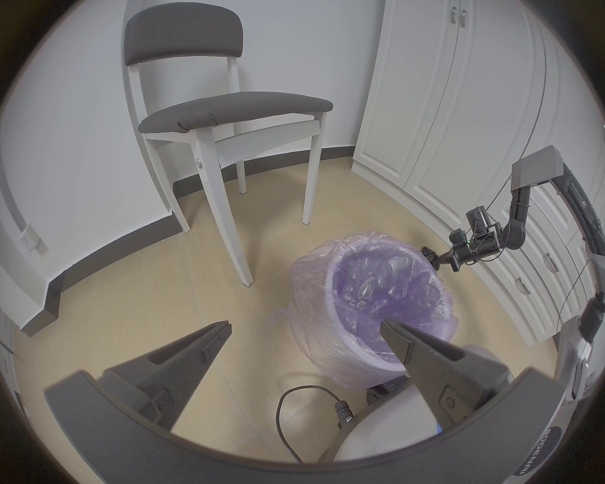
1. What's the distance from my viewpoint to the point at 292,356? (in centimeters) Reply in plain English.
Approximately 35.4 centimeters.
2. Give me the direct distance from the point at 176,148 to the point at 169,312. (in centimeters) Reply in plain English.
It's about 68.2 centimeters.
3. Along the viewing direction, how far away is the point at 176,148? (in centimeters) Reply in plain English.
Looks like 55.8 centimeters.
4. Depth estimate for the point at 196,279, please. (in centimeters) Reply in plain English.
Depth: 45.6 centimeters.
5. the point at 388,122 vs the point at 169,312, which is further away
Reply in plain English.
It would be the point at 388,122.
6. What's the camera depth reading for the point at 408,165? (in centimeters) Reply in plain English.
It's about 69.4 centimeters away.
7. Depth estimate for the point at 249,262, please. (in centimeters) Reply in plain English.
The point at 249,262 sits about 51.8 centimeters away.
